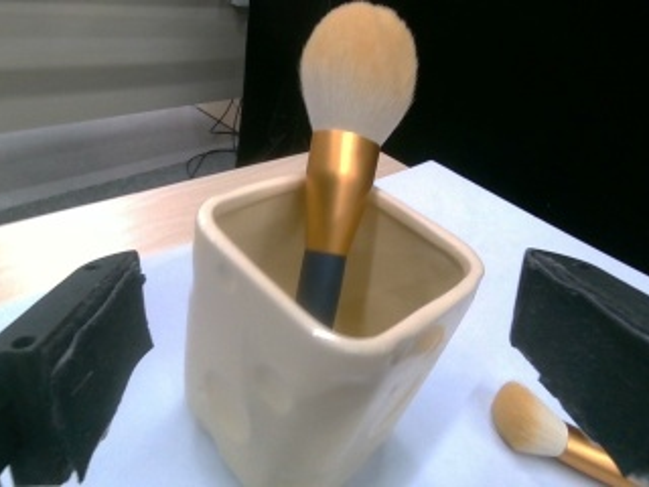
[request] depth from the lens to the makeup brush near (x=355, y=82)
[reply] Maybe 15.6 cm.
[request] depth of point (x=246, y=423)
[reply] Maybe 15.0 cm.
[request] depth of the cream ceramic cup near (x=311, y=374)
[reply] Maybe 12.1 cm.
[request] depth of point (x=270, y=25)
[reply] Maybe 110.7 cm.
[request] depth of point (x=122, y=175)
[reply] Maybe 155.2 cm.
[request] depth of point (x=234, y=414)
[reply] Maybe 15.4 cm.
